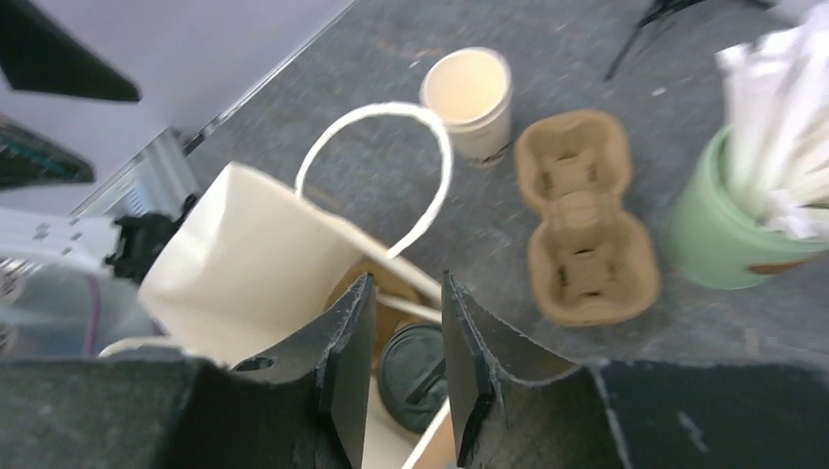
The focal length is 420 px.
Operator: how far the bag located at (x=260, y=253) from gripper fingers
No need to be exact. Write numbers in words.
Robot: Two hundred thirty-seven millimetres
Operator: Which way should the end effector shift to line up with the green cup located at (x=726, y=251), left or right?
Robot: Right
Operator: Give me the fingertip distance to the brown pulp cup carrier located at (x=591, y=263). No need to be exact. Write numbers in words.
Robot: Three hundred twenty-nine millimetres
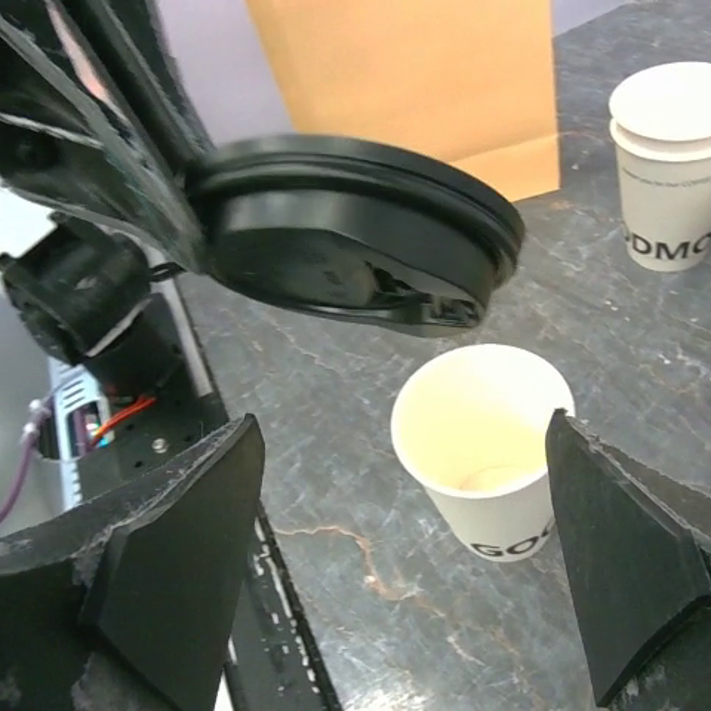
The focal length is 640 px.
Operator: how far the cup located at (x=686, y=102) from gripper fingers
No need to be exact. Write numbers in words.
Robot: Three hundred sixty-three millimetres
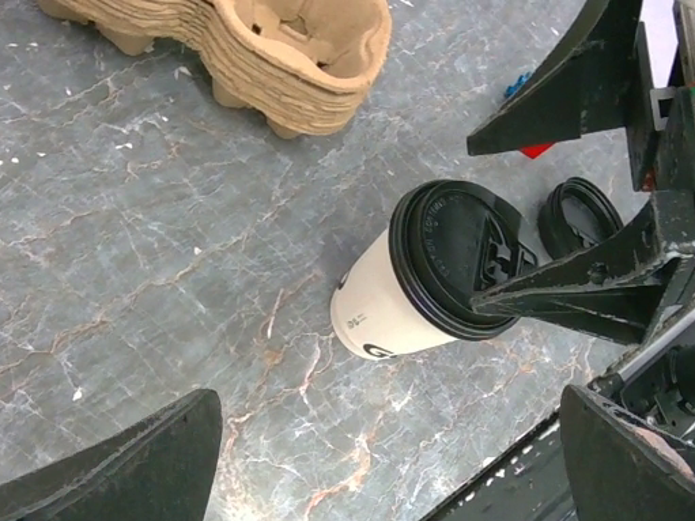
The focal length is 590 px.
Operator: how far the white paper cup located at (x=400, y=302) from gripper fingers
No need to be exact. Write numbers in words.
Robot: One hundred fifty-six millimetres
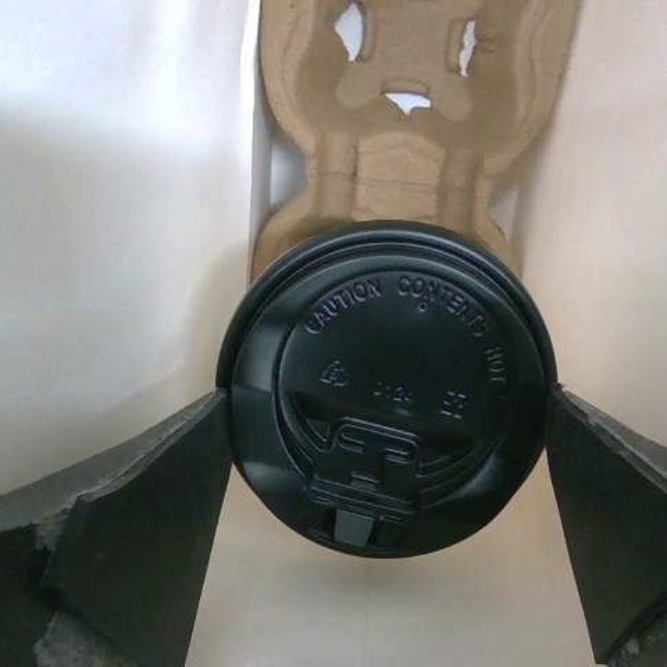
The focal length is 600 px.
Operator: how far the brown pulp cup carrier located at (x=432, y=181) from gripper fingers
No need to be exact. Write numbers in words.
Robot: Sixty-seven millimetres
